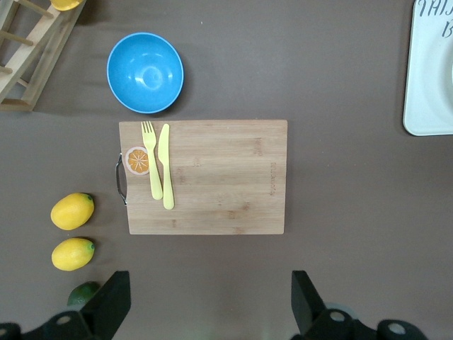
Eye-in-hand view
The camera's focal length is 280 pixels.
<question>What's the distance from my viewpoint to the orange at x=137, y=166? I need it in centimetres.</question>
<answer>54.9 cm</answer>
<question>will need to grip the orange at x=137, y=166, how wide is it
I need it in centimetres.</question>
<answer>4.6 cm</answer>
<question>Give me the direct distance from the plate at x=428, y=102 to the cutting board at x=228, y=163. I need it in centimetres.</question>
<answer>40.6 cm</answer>
<question>How far off is the plate at x=428, y=102 from whoever took this picture? I need it in centimetres.</question>
<answer>52.9 cm</answer>
